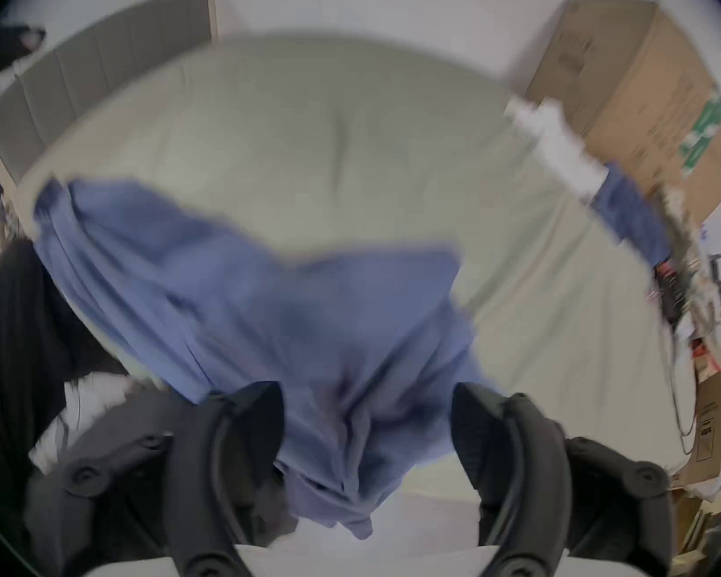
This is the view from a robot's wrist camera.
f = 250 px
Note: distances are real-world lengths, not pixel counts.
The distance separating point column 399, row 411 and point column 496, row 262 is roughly 16.2 cm.
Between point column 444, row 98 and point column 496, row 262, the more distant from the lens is point column 444, row 98.
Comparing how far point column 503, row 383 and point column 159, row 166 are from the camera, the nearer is point column 503, row 383.
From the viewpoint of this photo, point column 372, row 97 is 32.4 cm away.
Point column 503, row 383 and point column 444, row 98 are 48.6 cm apart.
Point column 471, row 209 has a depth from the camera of 24.5 cm.
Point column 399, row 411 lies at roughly 17.9 cm from the camera.
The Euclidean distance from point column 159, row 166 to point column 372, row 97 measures 32.2 cm.
